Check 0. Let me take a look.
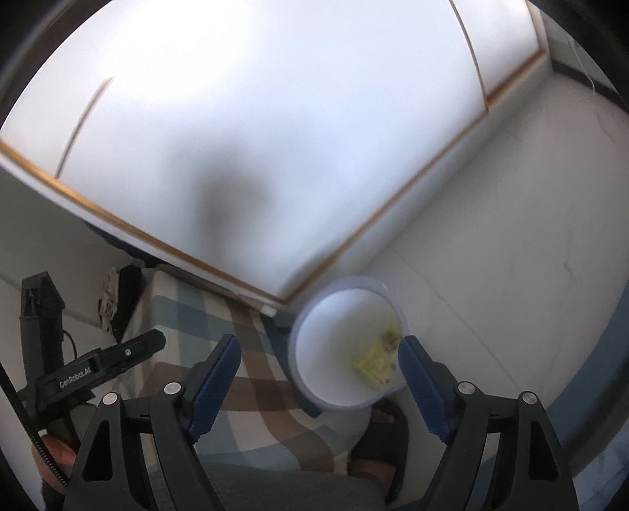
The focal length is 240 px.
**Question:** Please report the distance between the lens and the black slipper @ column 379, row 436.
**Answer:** Close to 15.1 inches.

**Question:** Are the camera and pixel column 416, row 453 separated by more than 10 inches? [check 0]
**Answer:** Yep.

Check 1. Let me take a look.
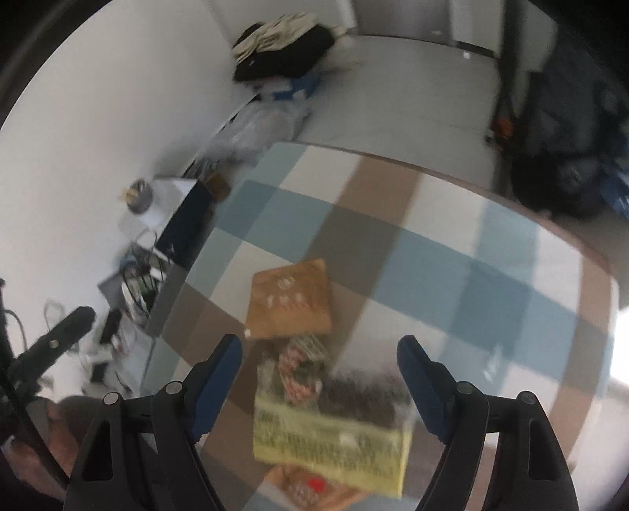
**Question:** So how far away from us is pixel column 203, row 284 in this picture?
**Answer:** 8.3 inches, roughly.

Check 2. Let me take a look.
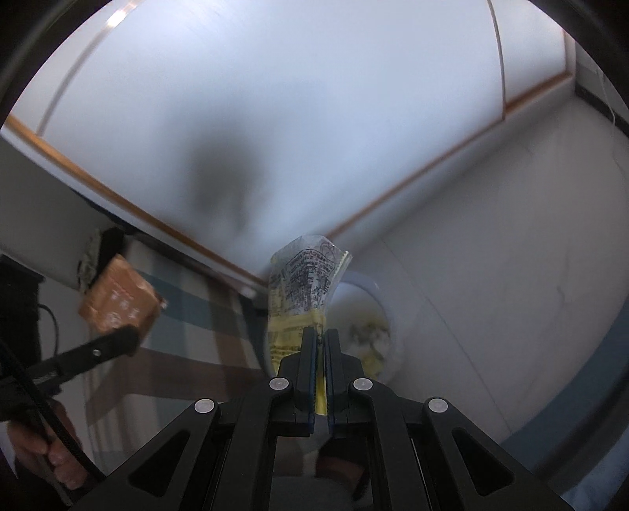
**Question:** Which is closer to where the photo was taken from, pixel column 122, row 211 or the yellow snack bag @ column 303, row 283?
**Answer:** The yellow snack bag @ column 303, row 283.

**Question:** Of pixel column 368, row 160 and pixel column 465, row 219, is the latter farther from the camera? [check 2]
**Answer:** Yep.

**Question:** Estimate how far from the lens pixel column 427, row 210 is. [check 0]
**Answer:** It's roughly 22.5 inches from the lens.

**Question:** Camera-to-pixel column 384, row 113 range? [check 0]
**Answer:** It's roughly 13.8 inches from the lens.

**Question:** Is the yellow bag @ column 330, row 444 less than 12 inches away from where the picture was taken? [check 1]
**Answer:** Yep.

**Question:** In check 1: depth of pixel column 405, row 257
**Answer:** Close to 6.9 inches.

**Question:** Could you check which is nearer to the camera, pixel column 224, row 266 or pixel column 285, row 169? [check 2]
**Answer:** Pixel column 285, row 169.

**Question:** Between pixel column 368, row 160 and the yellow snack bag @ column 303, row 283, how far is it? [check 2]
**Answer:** It comes to 13.4 inches.

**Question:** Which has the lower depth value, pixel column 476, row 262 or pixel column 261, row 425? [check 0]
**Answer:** Pixel column 261, row 425 sits closer.

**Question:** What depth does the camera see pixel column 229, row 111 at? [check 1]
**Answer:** Looks like 36.2 inches.

